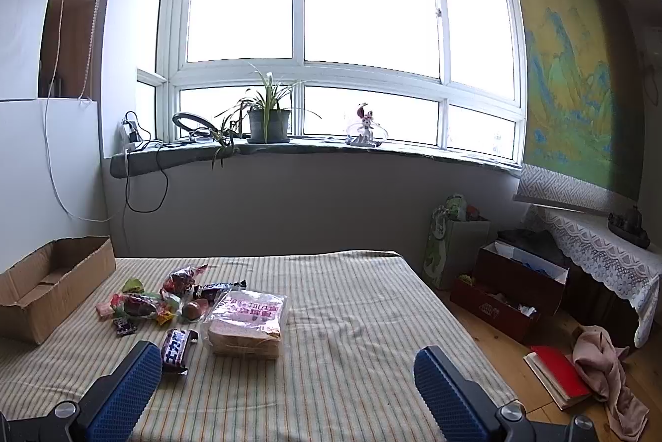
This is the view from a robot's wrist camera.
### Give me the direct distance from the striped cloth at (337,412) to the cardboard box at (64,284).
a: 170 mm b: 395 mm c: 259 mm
b

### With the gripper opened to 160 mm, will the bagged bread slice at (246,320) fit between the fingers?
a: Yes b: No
a

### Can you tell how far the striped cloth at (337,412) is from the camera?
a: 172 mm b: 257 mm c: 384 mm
b

